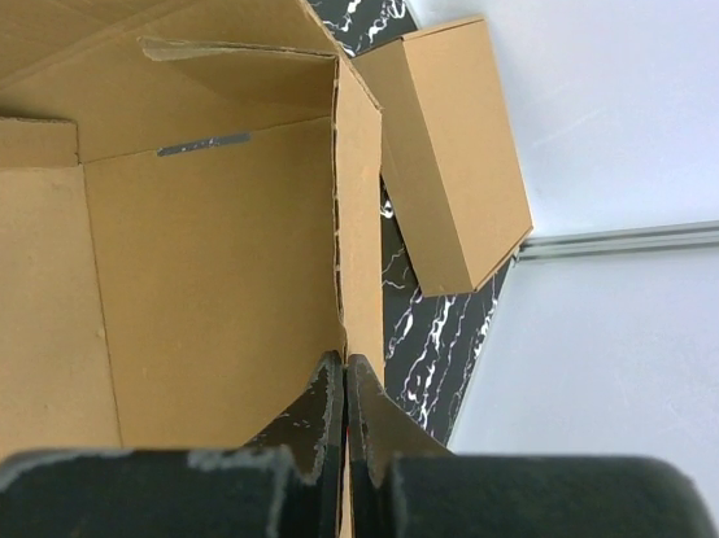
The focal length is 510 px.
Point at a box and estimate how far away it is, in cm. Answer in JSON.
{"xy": [449, 156], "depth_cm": 50.3}
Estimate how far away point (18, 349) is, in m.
0.273
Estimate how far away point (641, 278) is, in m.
0.681
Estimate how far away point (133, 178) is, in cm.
27.4
